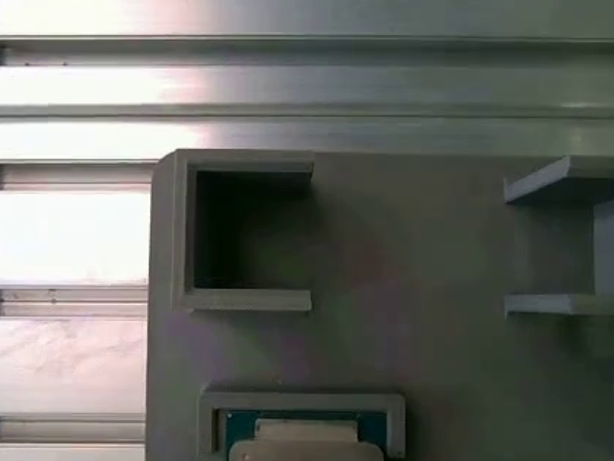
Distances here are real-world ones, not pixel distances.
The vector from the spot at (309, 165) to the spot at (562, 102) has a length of ten centimetres.
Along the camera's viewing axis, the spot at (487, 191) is eighteen centimetres out.
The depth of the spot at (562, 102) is nineteen centimetres.
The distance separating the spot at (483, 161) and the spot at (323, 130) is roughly five centimetres.
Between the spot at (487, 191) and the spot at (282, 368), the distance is eight centimetres.
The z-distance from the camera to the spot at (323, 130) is nineteen centimetres.
